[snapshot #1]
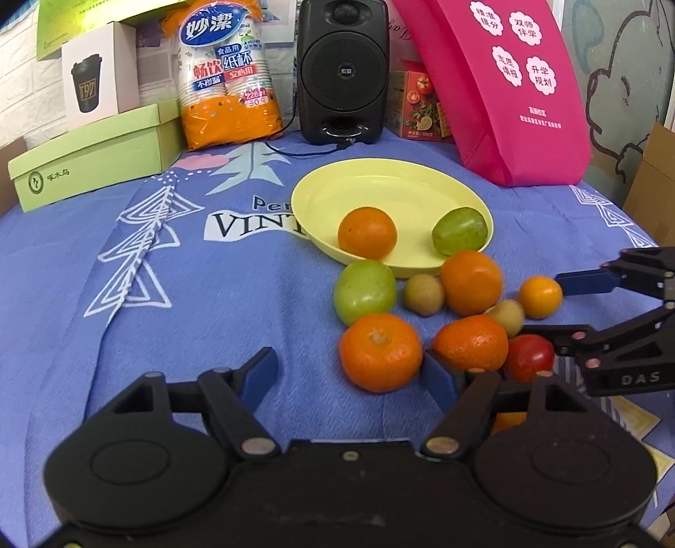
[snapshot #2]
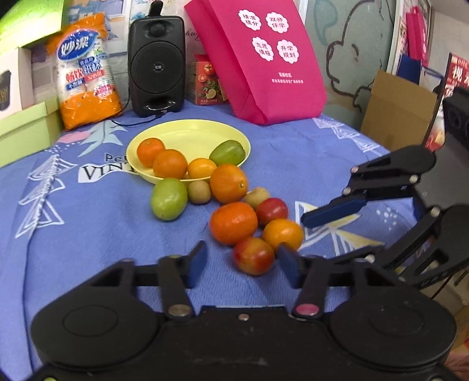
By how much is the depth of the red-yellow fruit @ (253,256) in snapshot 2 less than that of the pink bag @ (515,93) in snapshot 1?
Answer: 7.7 inches
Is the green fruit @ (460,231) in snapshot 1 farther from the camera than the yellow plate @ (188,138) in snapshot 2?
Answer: no
